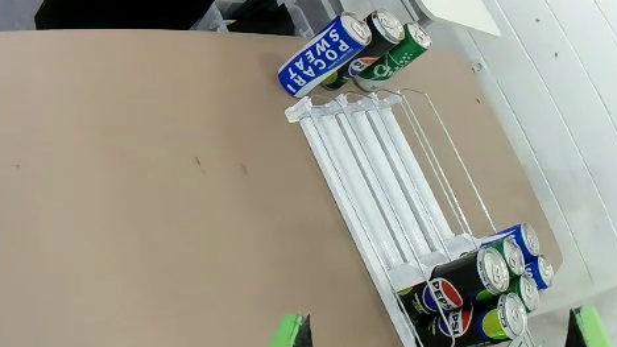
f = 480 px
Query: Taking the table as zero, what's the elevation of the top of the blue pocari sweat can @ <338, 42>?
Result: 13.2 cm
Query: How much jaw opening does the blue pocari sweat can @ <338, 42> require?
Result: 4.8 cm
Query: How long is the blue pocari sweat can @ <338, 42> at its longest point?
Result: 13.6 cm
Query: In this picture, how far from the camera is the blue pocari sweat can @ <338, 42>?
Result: 55.9 cm
